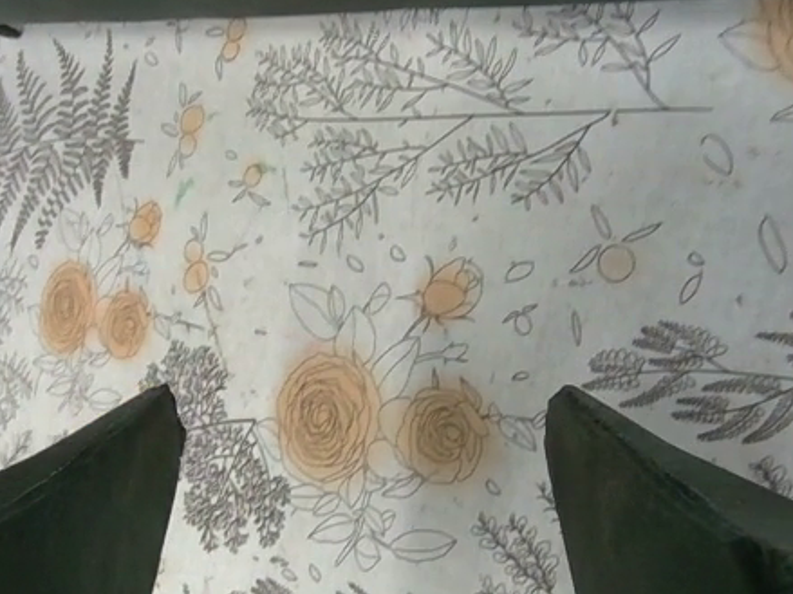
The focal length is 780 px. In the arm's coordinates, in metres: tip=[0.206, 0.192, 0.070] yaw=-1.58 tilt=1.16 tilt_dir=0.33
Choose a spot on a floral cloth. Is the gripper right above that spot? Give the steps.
Floral cloth: at (737, 208)
Spot straight below the gripper: (520, 411)
Error right in the image ≈ 0.056 m
Error up in the image ≈ 0.045 m
Image right, in the arm's axes = (cos(yaw), sin(yaw)) = (cos(-1.58), sin(-1.58)) = (-0.009, -1.000)
Image up, in the arm's axes = (-sin(yaw), cos(yaw)) = (1.000, -0.009)
Move = error right * image right + error up * image up = 0.056 * (-0.009, -1.000) + 0.045 * (1.000, -0.009) = (0.044, -0.056) m
Goal = tip + move = (0.206, 0.192) + (0.044, -0.056) = (0.250, 0.136) m
Length of the move = sqrt(0.044^2 + (-0.056)^2) = 0.071 m
Lined up (within 0.02 m)? 0.071 >= 0.02, so no
